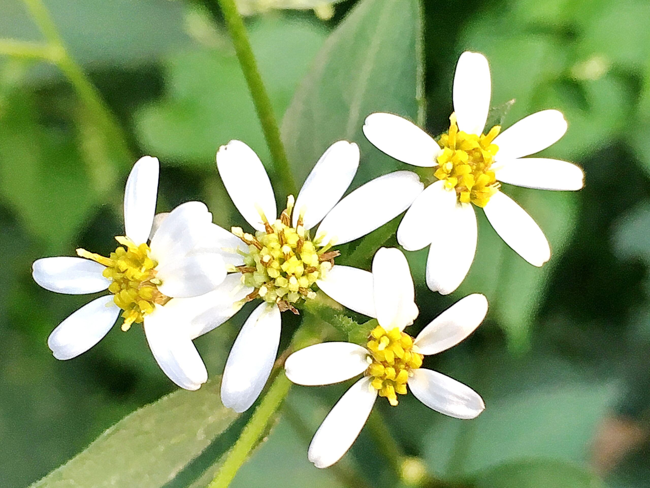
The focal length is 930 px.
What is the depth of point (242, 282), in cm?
7.8
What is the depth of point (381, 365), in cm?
7.6
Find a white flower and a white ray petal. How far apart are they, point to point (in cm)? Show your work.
White flower: at (289, 254), depth ≈ 7.8 cm
White ray petal: at (251, 358), depth ≈ 7.5 cm
Offset in the image plane ≈ 0.9 cm
Depth offset = 7.8 - 7.5 = 0.3 cm
Distance = √(offset in the image plane² + depth offset²) = √(0.9² + 0.3²) = 0.9 cm
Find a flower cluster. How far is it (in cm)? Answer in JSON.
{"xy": [306, 267], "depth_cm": 7.9}
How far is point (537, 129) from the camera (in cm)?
8.0
